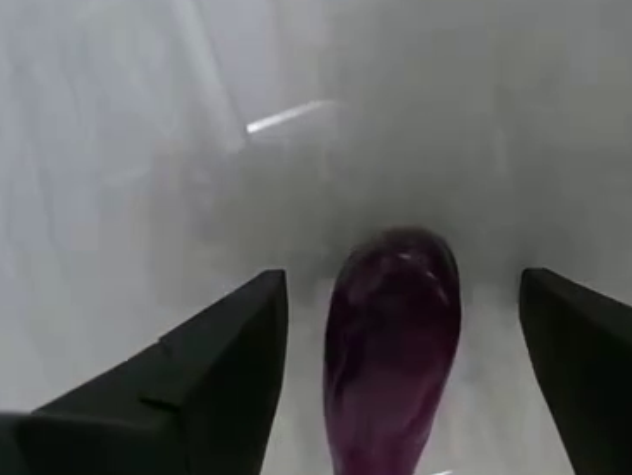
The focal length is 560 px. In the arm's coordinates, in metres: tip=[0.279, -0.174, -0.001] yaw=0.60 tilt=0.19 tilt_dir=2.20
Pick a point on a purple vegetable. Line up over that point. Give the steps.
Purple vegetable: at (392, 358)
Spot straight below the gripper: (405, 305)
Gap right in the picture ≈ -0.003 m
Gap up in the picture ≈ -0.003 m
Picture right, in the arm's axes = (cos(yaw), sin(yaw)) = (cos(0.60), sin(0.60)) = (0.825, 0.565)
Picture up, in the arm's axes = (-sin(yaw), cos(yaw)) = (-0.565, 0.825)
Move = gap right · picture right + gap up · picture up = -0.003 · (0.825, 0.565) + (-0.003) · (-0.565, 0.825) = (-0.001, -0.004) m
Goal = tip + move = (0.279, -0.174) + (-0.001, -0.004) = (0.278, -0.178) m
Distance to move = √((-0.001)² + (-0.004)²) = 0.004 m
Lined up to begin with (within 0.02 m)? 0.004 < 0.02, so yes
